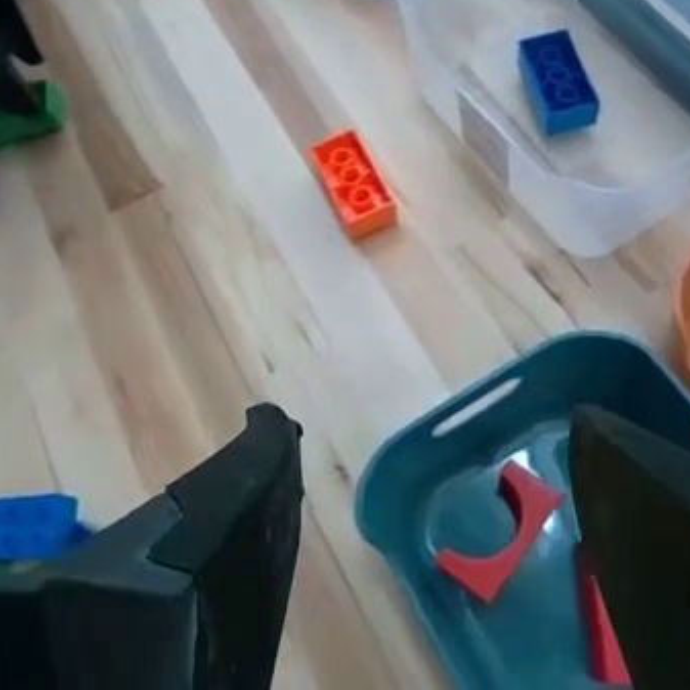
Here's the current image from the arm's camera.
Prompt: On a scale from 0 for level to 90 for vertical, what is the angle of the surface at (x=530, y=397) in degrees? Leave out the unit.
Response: 80

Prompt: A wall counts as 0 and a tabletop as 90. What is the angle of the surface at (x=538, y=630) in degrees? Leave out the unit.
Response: 88

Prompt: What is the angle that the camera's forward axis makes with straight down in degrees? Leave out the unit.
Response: 24

